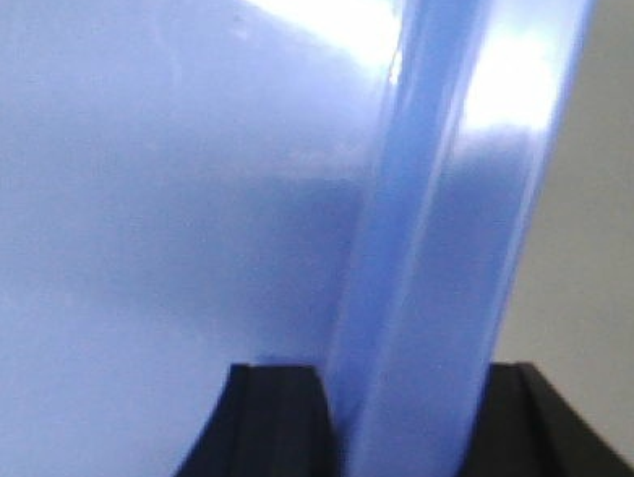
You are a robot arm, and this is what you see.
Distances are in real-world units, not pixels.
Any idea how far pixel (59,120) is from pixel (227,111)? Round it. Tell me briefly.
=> Somewhere around 3 cm.
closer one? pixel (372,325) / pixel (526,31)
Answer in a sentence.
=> That's pixel (526,31).
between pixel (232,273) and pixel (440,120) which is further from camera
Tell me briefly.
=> Pixel (232,273), by depth.
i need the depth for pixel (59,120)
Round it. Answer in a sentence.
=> I'd say 14 cm.
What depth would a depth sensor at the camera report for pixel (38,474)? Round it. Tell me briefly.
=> Depth: 15 cm.
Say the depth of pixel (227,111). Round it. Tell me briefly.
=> 14 cm or so.
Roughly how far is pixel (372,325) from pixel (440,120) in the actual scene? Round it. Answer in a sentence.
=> It's about 3 cm.
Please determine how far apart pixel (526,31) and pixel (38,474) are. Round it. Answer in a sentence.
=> I get 12 cm.
